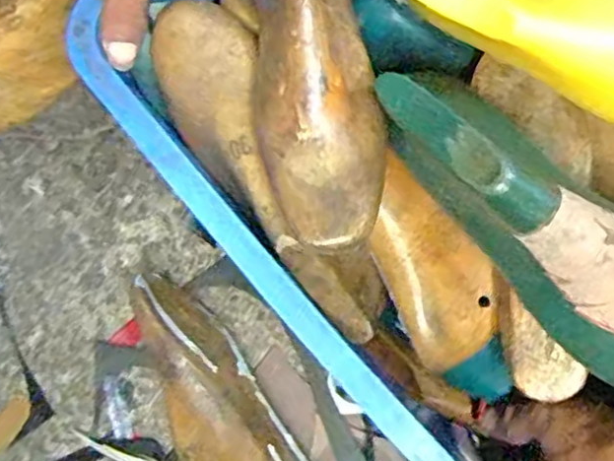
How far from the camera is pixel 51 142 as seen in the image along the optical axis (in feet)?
2.289

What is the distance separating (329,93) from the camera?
37.4 cm

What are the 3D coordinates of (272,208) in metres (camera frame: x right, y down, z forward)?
(-0.021, -0.014, 0.412)

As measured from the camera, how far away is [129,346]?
649 mm

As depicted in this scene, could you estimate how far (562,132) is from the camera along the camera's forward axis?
0.400 metres

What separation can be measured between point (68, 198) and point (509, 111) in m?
0.458

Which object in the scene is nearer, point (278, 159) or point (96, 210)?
point (278, 159)

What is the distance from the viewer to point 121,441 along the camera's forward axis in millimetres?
631

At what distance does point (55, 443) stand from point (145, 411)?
8.3 centimetres

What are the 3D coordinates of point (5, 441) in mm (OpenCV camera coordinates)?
(-273, 192, 644)

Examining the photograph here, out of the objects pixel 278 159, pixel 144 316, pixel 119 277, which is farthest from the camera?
pixel 119 277

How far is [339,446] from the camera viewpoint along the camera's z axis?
601 mm

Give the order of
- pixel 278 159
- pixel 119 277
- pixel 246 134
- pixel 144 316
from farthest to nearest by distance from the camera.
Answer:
pixel 119 277, pixel 144 316, pixel 246 134, pixel 278 159

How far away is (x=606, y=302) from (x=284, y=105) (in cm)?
21.0

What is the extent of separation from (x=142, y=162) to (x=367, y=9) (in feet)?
1.094

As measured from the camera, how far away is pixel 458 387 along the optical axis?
0.488 metres

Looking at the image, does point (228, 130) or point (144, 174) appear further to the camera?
point (144, 174)

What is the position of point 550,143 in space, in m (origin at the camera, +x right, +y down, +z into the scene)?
(0.152, -0.055, 0.400)

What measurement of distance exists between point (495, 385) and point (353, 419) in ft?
0.553

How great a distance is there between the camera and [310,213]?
1.222 ft

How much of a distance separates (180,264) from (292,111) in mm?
323

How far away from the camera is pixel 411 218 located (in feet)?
1.415

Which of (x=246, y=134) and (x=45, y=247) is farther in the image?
(x=45, y=247)
